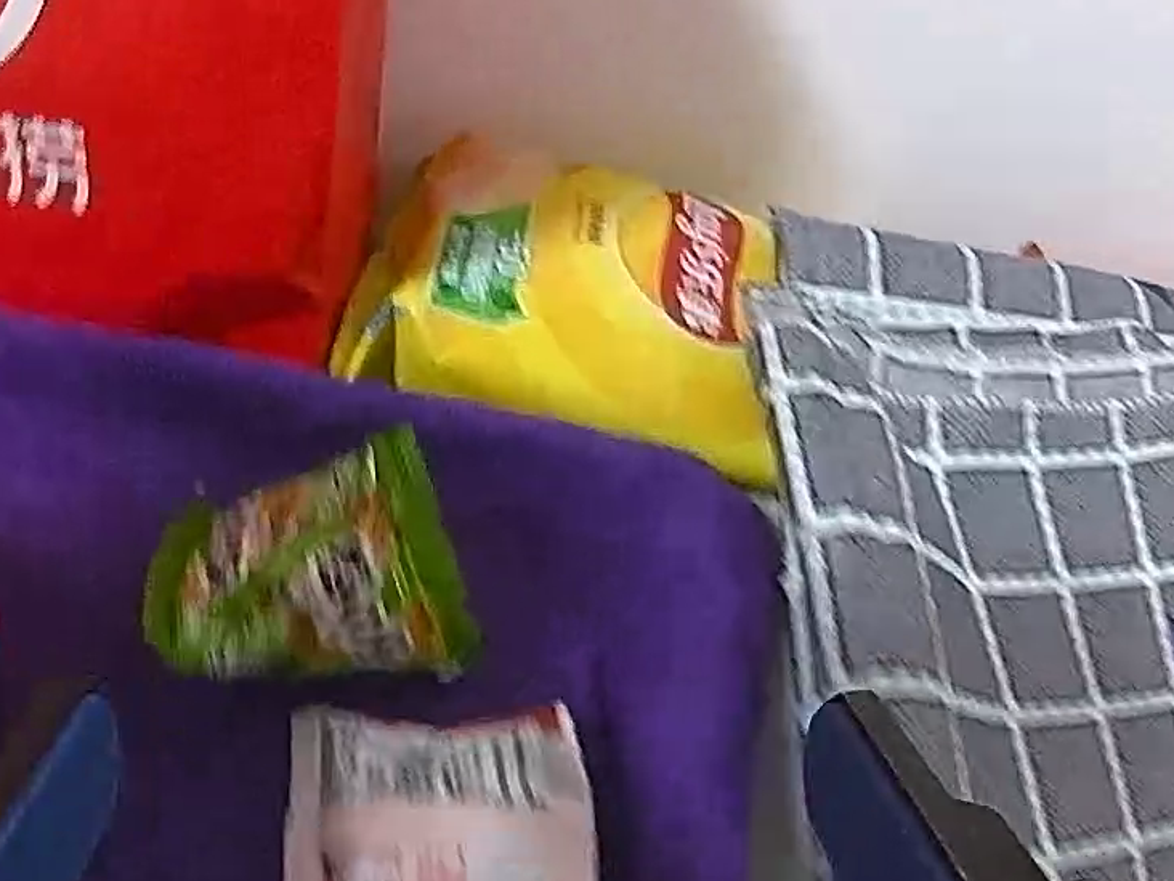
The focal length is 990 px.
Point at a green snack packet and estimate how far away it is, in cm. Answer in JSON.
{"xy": [329, 570], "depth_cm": 21.9}
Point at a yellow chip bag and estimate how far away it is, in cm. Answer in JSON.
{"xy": [579, 294], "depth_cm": 29.8}
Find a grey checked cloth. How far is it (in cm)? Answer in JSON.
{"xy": [1033, 467], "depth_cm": 28.5}
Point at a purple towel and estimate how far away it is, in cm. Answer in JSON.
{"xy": [18, 461], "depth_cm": 27.7}
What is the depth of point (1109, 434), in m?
0.287
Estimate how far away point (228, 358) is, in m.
0.273
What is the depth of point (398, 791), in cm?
21.5
